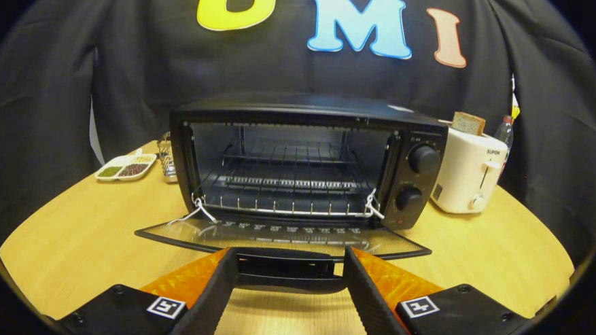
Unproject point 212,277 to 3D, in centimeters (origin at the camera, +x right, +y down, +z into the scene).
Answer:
(-4.5, 6.7, 9.5)

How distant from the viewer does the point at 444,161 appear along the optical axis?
339 millimetres

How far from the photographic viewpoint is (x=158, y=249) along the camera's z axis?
0.758 ft

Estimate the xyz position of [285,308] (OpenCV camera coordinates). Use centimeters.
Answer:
(-1.1, 16.2, 17.4)

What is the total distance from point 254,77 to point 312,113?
51.3 centimetres

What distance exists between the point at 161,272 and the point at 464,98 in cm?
100.6

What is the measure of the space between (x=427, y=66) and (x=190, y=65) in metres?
0.816

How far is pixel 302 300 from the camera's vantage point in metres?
0.185

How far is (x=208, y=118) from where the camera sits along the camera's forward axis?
214mm

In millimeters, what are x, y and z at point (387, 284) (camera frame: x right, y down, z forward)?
(45, 68, 88)

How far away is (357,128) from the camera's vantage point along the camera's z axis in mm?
219

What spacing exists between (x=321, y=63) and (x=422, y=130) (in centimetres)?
50.8

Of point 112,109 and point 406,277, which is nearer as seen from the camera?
point 406,277

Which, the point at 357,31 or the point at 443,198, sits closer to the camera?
the point at 443,198

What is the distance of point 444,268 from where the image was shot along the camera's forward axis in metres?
0.210

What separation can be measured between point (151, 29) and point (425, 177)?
3.263ft

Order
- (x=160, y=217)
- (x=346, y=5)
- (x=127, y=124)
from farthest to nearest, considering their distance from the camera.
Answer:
(x=127, y=124) > (x=346, y=5) > (x=160, y=217)

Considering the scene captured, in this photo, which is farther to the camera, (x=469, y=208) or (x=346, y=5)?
(x=346, y=5)

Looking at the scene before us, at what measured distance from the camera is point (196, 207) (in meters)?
0.256

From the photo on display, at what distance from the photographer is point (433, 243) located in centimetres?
26.2

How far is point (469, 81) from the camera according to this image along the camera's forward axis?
1.891 ft

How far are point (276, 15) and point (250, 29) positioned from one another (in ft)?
0.334

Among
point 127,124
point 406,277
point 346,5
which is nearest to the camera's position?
point 406,277
